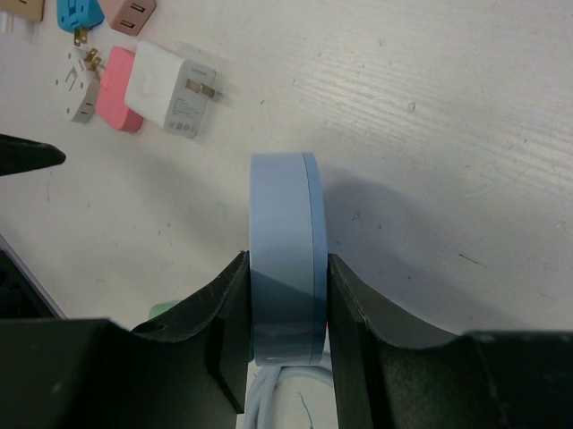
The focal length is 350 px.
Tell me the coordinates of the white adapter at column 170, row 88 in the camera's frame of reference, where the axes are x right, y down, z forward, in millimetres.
[-85, -91, 241]

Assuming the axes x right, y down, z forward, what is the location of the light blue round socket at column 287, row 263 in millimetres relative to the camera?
[-2, 15, 123]

